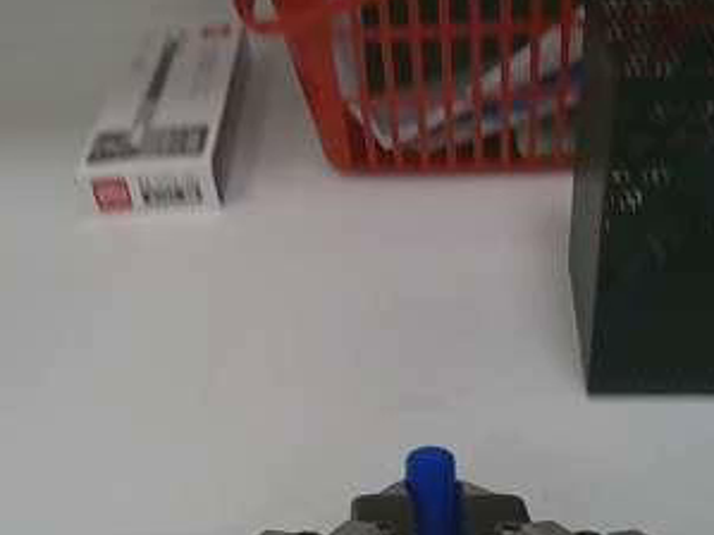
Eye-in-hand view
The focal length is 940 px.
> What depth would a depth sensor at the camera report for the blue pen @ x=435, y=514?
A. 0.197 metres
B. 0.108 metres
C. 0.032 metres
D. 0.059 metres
A.
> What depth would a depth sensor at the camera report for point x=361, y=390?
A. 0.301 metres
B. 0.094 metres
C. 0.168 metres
A.
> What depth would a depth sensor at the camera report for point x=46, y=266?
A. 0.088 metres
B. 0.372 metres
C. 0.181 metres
B.
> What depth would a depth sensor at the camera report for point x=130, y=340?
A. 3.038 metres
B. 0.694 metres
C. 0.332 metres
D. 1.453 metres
C.
